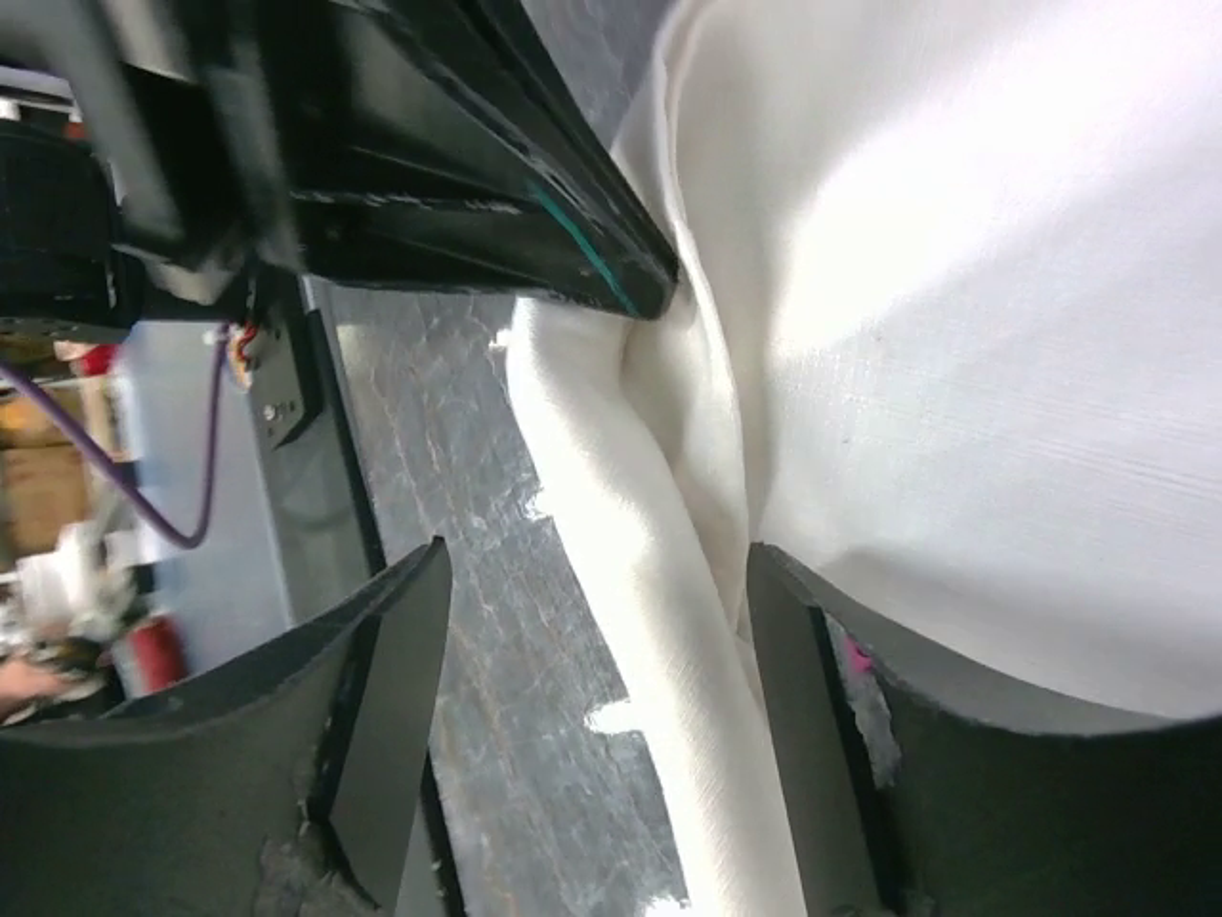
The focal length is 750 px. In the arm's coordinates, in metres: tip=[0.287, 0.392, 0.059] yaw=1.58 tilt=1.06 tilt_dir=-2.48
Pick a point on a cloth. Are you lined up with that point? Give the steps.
Cloth: at (927, 373)
Going straight down, the gripper lands at: (691, 543)
Error right in the picture ≈ 0.044 m
Error up in the picture ≈ 0.038 m
Picture right, in the arm's axes = (cos(yaw), sin(yaw)) = (cos(1.58), sin(1.58)) = (-0.009, 1.000)
Picture up, in the arm's axes = (-sin(yaw), cos(yaw)) = (-1.000, -0.009)
Move = error right × picture right + error up × picture up = 0.044 × (-0.009, 1.000) + 0.038 × (-1.000, -0.009) = (-0.038, 0.044) m
Goal = tip + move = (0.287, 0.392) + (-0.038, 0.044) = (0.249, 0.436) m
Distance to move = √((-0.038)² + 0.044²) = 0.058 m
Lined up (within 0.02 m)? 0.058 ≥ 0.02, so no
